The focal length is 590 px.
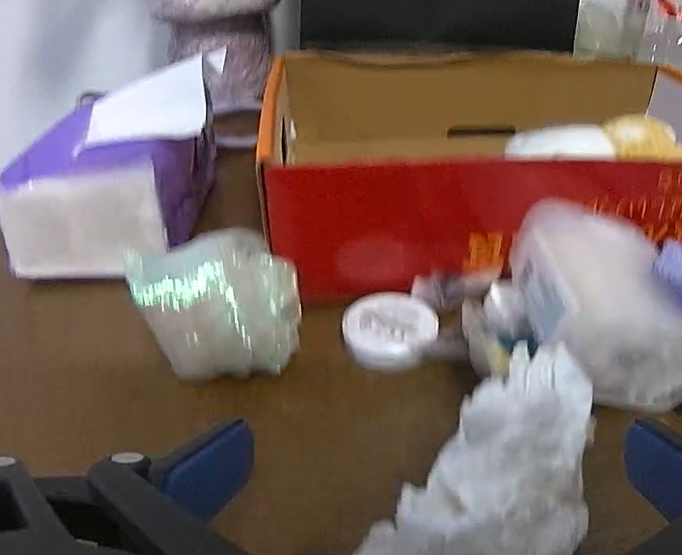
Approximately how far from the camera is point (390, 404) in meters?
0.220

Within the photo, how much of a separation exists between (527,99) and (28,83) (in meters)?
0.589

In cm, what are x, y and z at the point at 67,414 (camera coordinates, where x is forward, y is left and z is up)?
(22.0, 11.5, -5.5)

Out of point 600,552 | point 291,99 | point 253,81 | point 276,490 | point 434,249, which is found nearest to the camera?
point 600,552

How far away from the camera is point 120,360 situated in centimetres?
24.7

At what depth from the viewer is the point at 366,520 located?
0.176 m

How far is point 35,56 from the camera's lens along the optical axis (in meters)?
0.617

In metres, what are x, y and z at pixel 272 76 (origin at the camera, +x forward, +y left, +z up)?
(0.357, 0.046, 0.127)

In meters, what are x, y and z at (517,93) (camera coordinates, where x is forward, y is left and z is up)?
(0.448, -0.141, 0.152)

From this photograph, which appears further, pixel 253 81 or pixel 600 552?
pixel 253 81

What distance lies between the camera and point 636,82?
44.5 centimetres

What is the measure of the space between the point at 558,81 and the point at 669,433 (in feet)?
1.324

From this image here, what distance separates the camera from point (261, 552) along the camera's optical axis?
0.551 ft

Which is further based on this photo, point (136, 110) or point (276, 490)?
point (136, 110)

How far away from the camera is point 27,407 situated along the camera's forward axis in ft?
0.732

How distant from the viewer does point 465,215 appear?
0.249 metres

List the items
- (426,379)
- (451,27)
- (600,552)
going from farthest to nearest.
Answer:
(451,27), (426,379), (600,552)

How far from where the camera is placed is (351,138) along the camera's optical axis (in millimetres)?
457

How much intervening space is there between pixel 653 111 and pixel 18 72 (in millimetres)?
719

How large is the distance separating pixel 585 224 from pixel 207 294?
15.4 centimetres

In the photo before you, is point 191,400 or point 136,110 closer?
point 191,400

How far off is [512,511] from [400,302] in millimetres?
141

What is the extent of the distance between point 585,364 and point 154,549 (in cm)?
16.2
